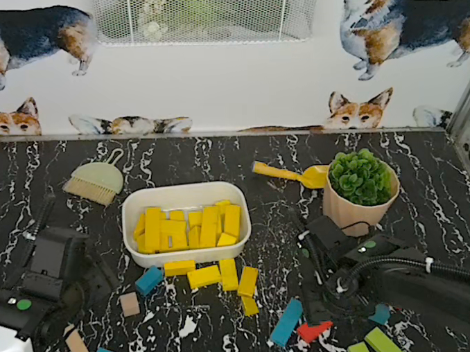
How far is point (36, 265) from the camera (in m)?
0.632
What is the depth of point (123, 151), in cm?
121.0
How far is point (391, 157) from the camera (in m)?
1.203
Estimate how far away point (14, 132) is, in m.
1.266
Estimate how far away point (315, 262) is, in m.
0.752
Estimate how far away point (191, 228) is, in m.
1.039
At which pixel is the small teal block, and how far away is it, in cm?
(150, 278), 97.6 cm
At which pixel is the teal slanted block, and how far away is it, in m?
(287, 320), 0.938 m
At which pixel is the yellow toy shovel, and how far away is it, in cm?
(313, 178), 115.8 cm
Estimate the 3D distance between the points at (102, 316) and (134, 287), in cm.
7.6
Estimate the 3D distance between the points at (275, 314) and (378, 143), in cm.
52.2
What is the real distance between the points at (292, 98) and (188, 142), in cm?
26.6
